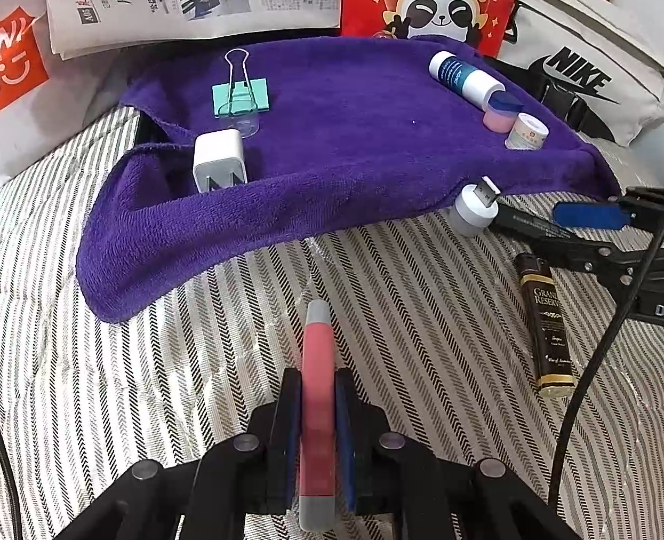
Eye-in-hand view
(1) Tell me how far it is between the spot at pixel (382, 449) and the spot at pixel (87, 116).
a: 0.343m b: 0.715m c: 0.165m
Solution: a: 0.343m
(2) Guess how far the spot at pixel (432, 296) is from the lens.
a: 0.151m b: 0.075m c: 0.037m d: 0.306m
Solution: a: 0.151m
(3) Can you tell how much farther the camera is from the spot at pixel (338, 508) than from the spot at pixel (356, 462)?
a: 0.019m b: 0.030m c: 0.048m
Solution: b: 0.030m
